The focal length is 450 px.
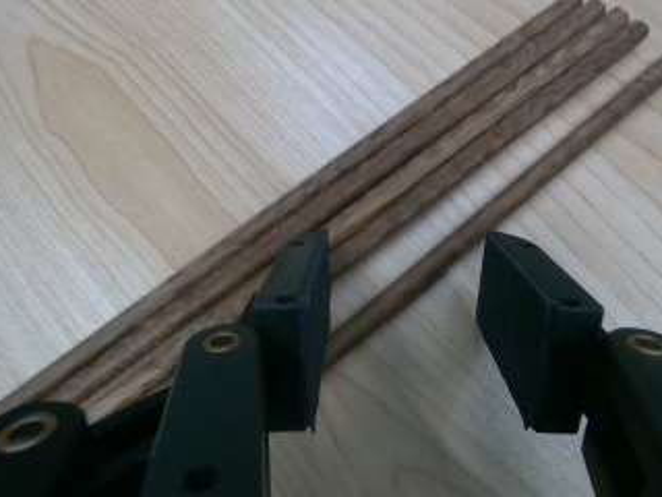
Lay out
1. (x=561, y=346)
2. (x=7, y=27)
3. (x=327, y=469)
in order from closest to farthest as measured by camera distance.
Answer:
1. (x=561, y=346)
2. (x=327, y=469)
3. (x=7, y=27)

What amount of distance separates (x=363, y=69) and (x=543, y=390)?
106mm

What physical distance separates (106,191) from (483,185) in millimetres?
103

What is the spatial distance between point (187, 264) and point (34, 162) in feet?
0.179

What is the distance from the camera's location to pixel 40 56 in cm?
14.0

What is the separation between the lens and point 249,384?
0.204 ft

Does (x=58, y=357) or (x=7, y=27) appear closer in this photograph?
(x=58, y=357)

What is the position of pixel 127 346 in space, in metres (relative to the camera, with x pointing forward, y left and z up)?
(0.107, 0.047, -0.023)

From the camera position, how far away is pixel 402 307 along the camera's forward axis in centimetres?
11.2

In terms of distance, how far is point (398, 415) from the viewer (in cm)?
10.4

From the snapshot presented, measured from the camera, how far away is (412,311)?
0.112 metres

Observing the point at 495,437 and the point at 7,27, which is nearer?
the point at 495,437

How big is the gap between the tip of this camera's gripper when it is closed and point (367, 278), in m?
0.008

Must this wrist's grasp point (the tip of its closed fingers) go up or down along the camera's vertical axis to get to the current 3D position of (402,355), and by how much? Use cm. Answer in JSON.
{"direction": "down", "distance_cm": 1.7}

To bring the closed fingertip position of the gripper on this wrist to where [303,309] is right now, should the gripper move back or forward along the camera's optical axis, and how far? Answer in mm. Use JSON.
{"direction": "back", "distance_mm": 40}

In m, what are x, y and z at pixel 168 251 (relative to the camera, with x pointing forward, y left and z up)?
(0.118, 0.041, -0.001)

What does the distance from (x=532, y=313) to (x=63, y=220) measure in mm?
116

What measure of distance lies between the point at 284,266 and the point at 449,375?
5.2 cm

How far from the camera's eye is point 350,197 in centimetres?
11.8

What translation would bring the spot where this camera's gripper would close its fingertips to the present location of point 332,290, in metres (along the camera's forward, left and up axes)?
(0.003, 0.016, -0.002)

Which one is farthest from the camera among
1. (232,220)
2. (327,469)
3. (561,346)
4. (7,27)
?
(7,27)

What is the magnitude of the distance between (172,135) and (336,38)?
0.194 feet

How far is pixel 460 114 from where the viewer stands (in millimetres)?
126

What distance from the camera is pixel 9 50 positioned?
14.1cm

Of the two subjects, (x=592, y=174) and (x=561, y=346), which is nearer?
(x=561, y=346)

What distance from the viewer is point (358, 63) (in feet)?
0.455

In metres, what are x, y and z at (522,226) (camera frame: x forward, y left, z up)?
(0.119, -0.052, 0.006)
